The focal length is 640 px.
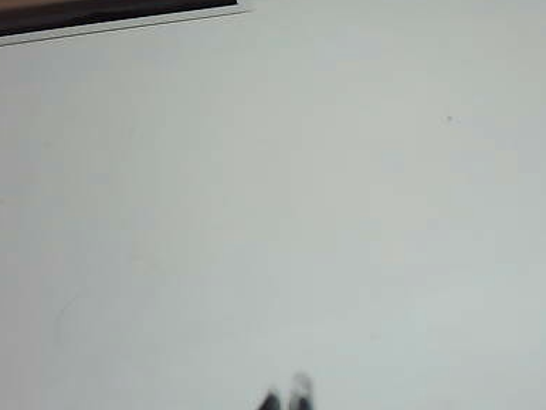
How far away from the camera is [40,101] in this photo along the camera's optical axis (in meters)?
0.443

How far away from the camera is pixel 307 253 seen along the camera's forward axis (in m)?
0.306

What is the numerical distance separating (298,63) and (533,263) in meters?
0.230

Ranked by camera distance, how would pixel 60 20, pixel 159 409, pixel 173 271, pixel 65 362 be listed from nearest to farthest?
pixel 159 409, pixel 65 362, pixel 173 271, pixel 60 20

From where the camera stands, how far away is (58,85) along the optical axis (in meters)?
0.456

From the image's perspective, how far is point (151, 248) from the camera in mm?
322

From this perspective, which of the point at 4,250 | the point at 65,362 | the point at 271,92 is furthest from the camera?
the point at 271,92

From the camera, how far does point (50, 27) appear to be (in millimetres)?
531

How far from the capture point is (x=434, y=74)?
41.7 centimetres

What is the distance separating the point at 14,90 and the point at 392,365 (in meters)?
0.333

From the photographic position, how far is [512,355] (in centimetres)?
25.0

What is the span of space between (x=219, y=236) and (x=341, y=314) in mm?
78

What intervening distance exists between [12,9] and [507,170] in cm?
44.2

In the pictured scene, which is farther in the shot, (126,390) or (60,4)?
(60,4)

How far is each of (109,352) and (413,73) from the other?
0.857ft

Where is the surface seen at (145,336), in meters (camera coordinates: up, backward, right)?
(-0.055, -0.281, -0.052)

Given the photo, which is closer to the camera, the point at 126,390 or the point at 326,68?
the point at 126,390

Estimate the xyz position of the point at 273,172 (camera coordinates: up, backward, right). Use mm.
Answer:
(18, -356, 0)

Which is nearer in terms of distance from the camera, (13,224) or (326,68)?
(13,224)

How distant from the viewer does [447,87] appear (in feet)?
1.327

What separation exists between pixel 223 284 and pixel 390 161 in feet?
0.390

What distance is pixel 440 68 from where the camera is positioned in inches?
16.65

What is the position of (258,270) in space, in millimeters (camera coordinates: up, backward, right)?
(-30, -302, -6)
